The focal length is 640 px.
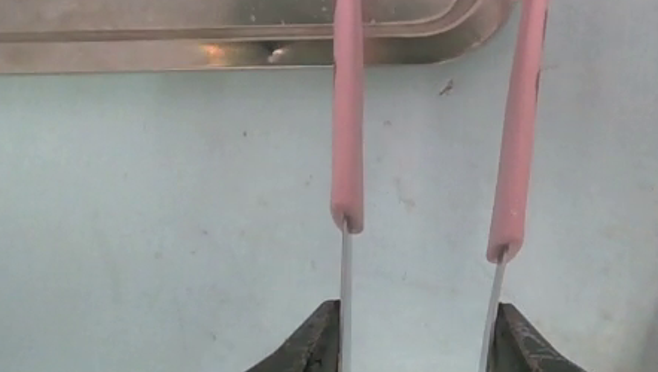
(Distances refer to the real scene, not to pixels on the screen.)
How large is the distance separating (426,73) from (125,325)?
0.455 ft

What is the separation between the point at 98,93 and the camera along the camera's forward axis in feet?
0.82

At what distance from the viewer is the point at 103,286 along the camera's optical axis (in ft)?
0.77

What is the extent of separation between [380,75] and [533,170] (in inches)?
2.58

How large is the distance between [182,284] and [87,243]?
0.121ft

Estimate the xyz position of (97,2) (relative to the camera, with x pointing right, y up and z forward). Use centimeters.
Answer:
(-8.2, 6.6, 25.4)

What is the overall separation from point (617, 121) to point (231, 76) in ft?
0.46

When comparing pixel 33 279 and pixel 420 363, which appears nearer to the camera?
pixel 420 363

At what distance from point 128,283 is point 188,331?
0.03 metres

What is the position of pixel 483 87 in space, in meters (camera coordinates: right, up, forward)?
(0.057, 0.036, 0.232)

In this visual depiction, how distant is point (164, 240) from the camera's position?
9.30 inches

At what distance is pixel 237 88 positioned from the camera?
243mm

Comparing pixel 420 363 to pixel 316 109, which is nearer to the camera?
pixel 420 363

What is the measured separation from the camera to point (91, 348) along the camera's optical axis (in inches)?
9.15

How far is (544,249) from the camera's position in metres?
0.22

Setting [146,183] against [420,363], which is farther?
[146,183]

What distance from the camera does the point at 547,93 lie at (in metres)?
0.23

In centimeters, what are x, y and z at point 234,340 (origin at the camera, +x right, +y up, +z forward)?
(-3.2, -5.4, 22.7)

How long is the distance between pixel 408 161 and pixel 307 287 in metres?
0.06

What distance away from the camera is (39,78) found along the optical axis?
252mm

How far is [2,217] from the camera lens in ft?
0.80
